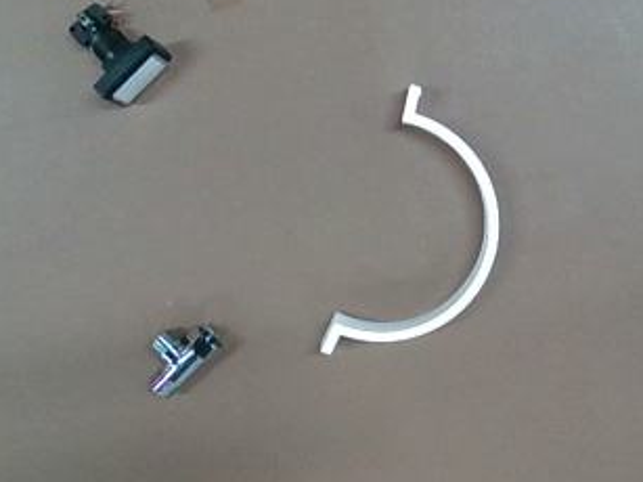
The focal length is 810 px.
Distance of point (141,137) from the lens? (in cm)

57.9 centimetres, roughly.

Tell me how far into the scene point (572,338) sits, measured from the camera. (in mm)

It's 574 millimetres away.

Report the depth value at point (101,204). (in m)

The camera is 0.586 metres from point (101,204).

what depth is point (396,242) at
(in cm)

It's roughly 57.5 centimetres from the lens.

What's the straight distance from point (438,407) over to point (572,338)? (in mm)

Estimated: 109 millimetres.

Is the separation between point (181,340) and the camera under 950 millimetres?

Yes.

